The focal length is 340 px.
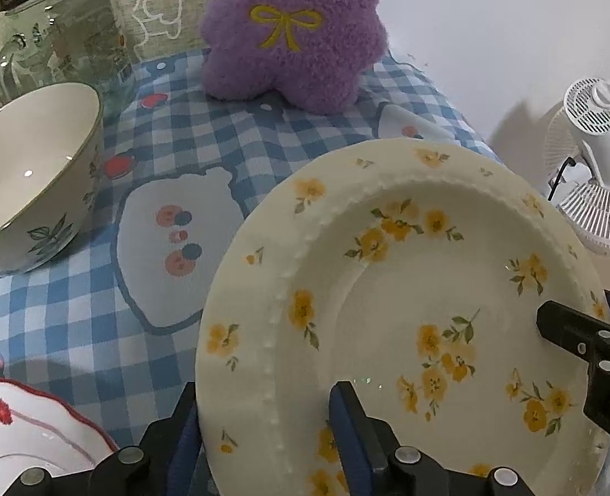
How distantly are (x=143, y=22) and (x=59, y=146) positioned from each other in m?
0.171

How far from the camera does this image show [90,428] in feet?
0.310

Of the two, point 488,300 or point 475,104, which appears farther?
point 475,104

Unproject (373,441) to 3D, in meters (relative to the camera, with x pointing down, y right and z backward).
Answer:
(0.049, 0.019, -0.078)

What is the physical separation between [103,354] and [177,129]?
6.46 inches

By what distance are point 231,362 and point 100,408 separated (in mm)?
86

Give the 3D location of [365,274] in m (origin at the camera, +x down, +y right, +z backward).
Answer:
(0.011, 0.025, -0.142)

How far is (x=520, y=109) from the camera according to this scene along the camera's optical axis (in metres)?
0.487

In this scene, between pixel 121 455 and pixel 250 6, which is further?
pixel 250 6

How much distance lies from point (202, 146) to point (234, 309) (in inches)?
5.84

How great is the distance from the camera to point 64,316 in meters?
0.147

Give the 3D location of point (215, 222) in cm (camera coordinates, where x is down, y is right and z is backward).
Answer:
(-1.5, -4.9, -18.5)

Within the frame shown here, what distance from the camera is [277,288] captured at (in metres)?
0.115

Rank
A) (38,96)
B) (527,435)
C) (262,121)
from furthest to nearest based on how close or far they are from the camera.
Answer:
(262,121), (38,96), (527,435)

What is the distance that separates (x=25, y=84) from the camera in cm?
15.5

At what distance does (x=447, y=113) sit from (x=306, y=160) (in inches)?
6.00

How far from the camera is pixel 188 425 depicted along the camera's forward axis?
0.082 metres

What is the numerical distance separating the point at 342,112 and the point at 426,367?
0.195m

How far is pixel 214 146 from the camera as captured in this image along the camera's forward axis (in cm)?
21.8

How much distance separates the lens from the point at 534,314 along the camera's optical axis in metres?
0.143

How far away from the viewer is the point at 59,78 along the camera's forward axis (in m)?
0.168

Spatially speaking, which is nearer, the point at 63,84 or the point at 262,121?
the point at 63,84

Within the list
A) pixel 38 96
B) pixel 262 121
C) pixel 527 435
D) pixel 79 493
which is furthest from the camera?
pixel 262 121
